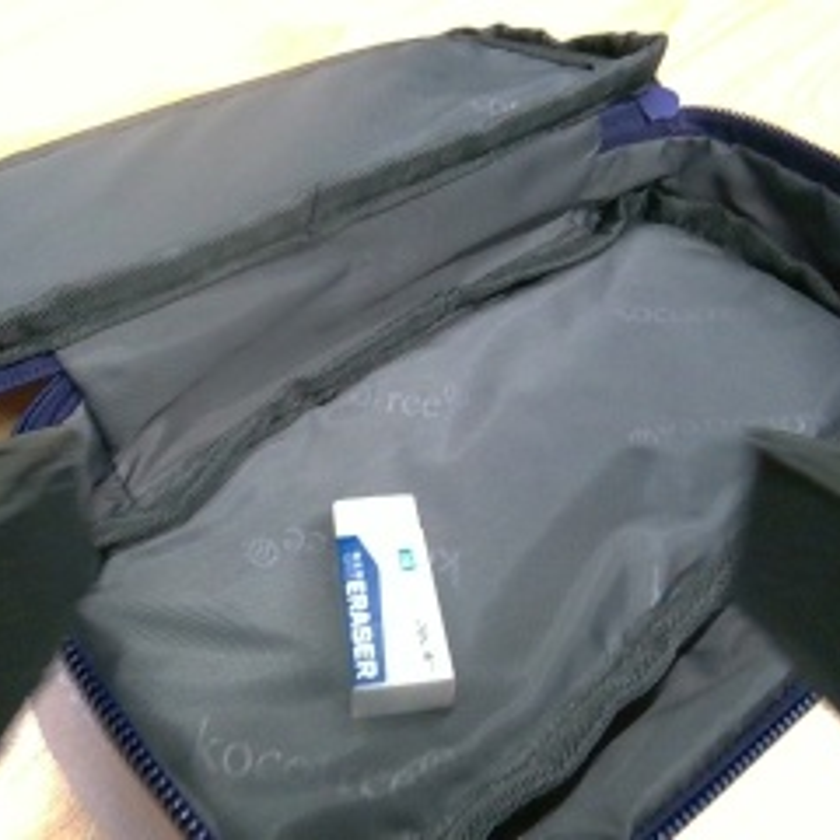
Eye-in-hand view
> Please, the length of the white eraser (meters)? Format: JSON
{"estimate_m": 0.04}
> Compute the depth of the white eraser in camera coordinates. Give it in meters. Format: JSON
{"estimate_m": 0.14}
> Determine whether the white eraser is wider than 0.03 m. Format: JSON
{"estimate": false}
